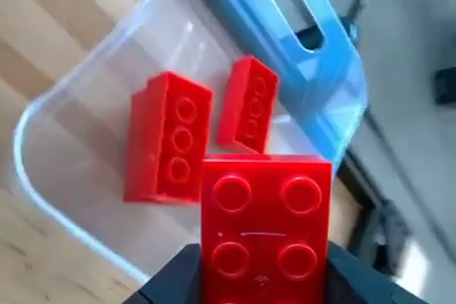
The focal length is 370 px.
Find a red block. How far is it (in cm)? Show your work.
Location: (265, 199)
Opposite edges: (203, 269), (323, 275)
Size in the image = √((323 - 203)² + (275 - 269)²) = 120 px
Physical size ≈ 2.9 cm
Depth = focal length · physical size / size in the image = 370 · 2.9 / 120 = 8.9 cm
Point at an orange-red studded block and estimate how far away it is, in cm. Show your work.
Location: (250, 99)
Opposite edges: (225, 100), (272, 109)
Size in the image = √((272 - 225)² + (109 - 100)²) = 48 px
Physical size ≈ 3.5 cm
Depth = focal length · physical size / size in the image = 370 · 3.5 / 48 = 27.0 cm
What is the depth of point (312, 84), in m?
0.285
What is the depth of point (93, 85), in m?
0.211
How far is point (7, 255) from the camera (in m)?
0.183
